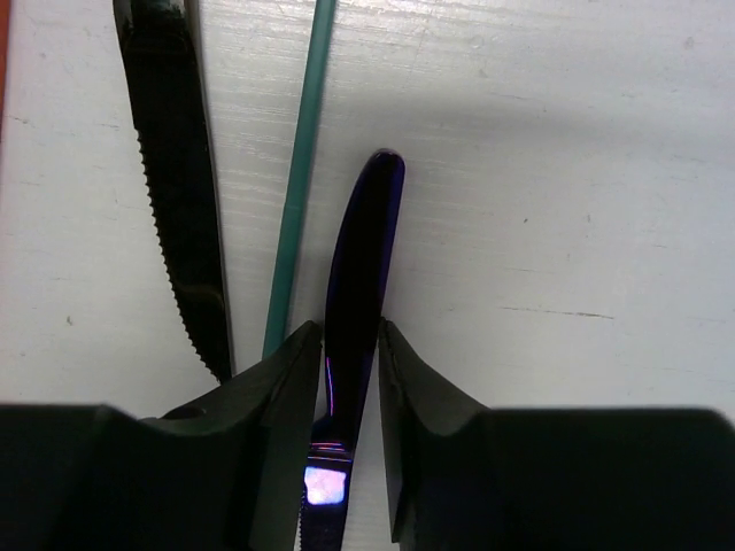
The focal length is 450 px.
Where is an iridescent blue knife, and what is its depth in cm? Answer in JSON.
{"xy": [361, 263], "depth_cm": 13.4}
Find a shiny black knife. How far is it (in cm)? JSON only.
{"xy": [154, 28], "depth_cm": 10.8}
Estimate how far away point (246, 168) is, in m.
0.126
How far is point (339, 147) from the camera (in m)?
0.124
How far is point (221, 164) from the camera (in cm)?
12.6
